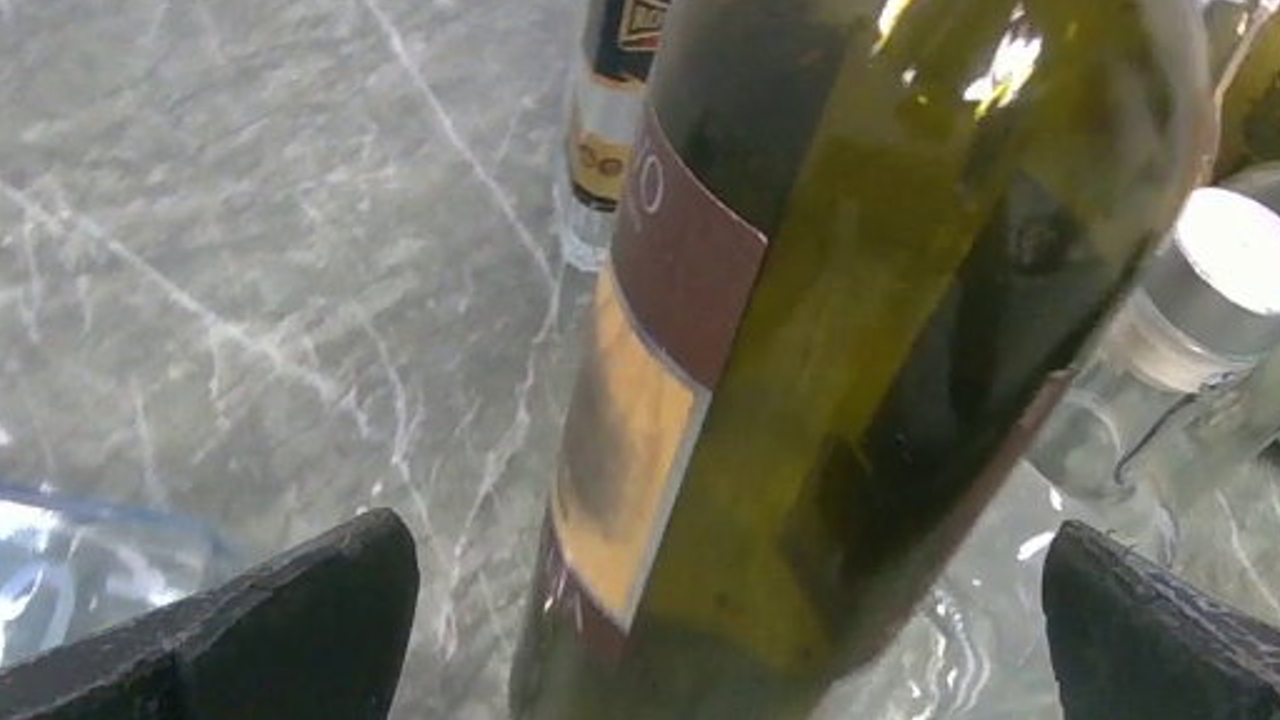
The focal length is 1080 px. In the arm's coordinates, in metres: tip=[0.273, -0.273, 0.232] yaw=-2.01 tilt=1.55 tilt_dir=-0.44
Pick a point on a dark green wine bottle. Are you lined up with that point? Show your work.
Dark green wine bottle: pixel (931, 121)
Where the gripper would land if it went straight down: (643, 714)
Gap right in the picture ~ 0.010 m
Gap up in the picture ~ 0.024 m
Picture right, in the arm's axes = (cos(yaw), sin(yaw)) = (cos(-2.01), sin(-2.01)) = (-0.425, -0.905)
Picture up, in the arm's axes = (-sin(yaw), cos(yaw)) = (0.905, -0.425)
Move = gap right * picture right + gap up * picture up = 0.010 * (-0.425, -0.905) + 0.024 * (0.905, -0.425) = (0.017, -0.019) m
New position = tip + move = (0.273, -0.273) + (0.017, -0.019) = (0.290, -0.292) m
Length of the move = sqrt(0.017**2 + (-0.019)**2) = 0.025 m
Lined up (within 0.02 m)? 0.025 >= 0.02, so no
